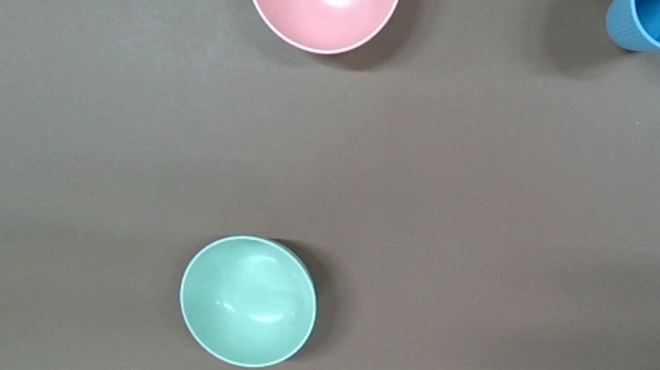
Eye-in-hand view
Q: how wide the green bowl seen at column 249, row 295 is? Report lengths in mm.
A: Around 133mm, I'd say.
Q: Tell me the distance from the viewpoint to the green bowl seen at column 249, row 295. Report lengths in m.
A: Maybe 0.582m.
